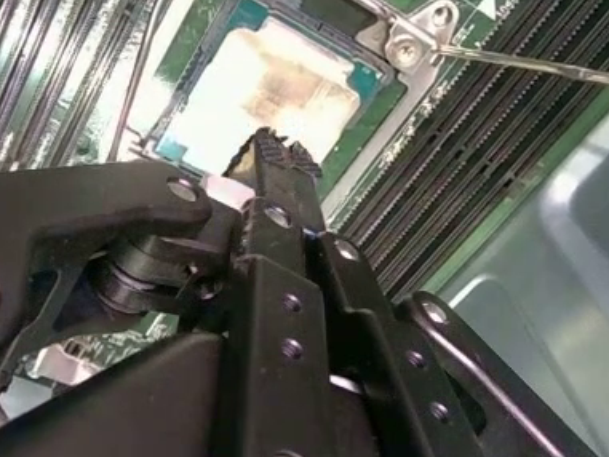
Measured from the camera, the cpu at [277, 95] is 176 millimetres away.
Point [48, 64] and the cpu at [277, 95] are 64 millimetres apart.
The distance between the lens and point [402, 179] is 201 millimetres.
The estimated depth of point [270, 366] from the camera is 77 millimetres.
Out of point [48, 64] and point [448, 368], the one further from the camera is point [48, 64].
